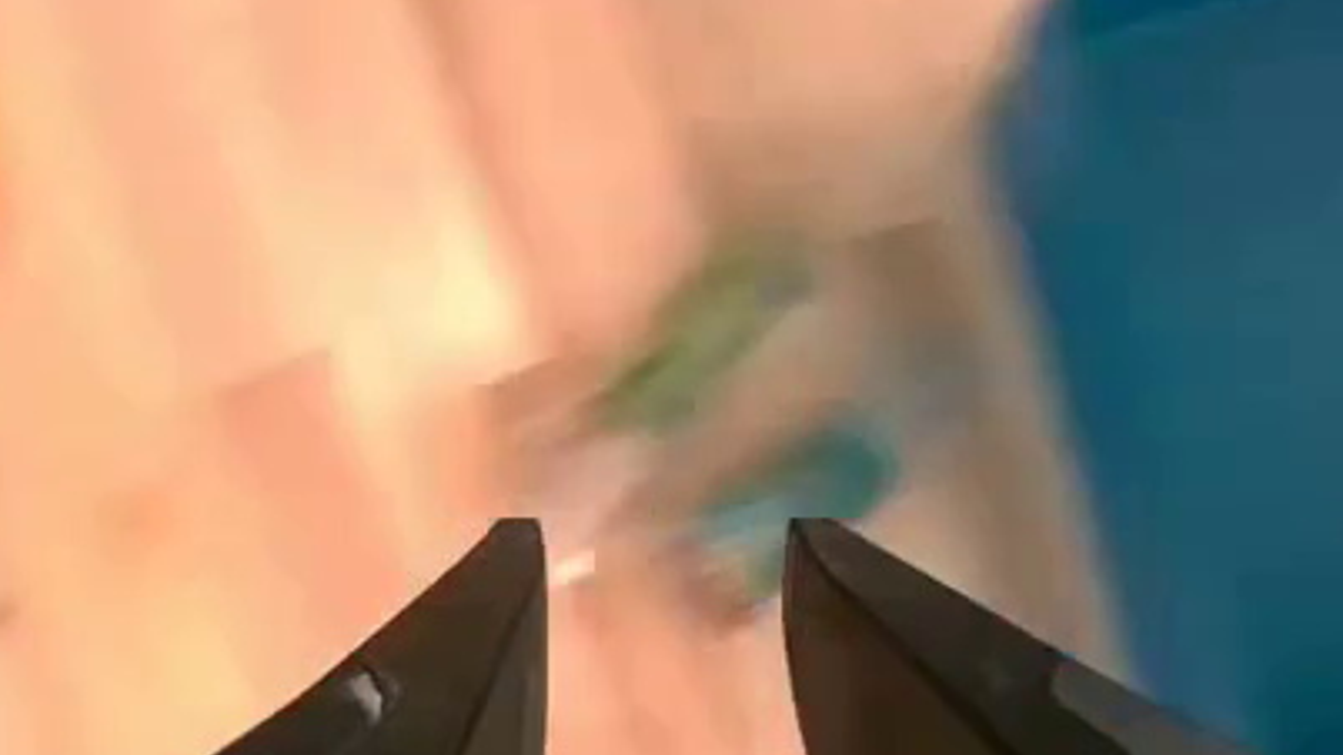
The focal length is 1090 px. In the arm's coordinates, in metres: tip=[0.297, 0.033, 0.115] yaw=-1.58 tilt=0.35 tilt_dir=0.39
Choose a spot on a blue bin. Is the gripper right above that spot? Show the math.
Blue bin: at (1324, 145)
Spot straight below the gripper: (722, 460)
Error right in the picture ≈ 0.118 m
Error up in the picture ≈ 0.065 m
Picture right, in the arm's axes = (cos(yaw), sin(yaw)) = (cos(-1.58), sin(-1.58)) = (-0.009, -1.000)
Picture up, in the arm's axes = (-sin(yaw), cos(yaw)) = (1.000, -0.009)
Move = error right · picture right + error up · picture up = 0.118 · (-0.009, -1.000) + 0.065 · (1.000, -0.009) = (0.064, -0.119) m
Goal = tip + move = (0.297, 0.033) + (0.064, -0.119) = (0.361, -0.086) m
Length of the move = √(0.064² + (-0.119)²) = 0.135 m
Lined up (within 0.02 m)? 0.135 ≥ 0.02, so no
